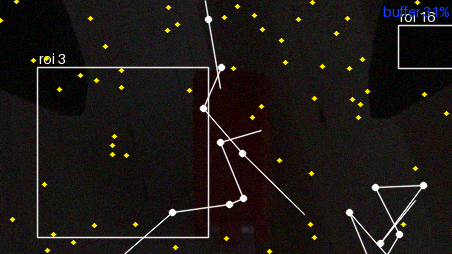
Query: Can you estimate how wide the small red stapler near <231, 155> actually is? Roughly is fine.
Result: 17 millimetres
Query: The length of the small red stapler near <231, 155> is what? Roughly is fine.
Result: 39 millimetres
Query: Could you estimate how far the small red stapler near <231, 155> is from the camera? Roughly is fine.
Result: 108 millimetres
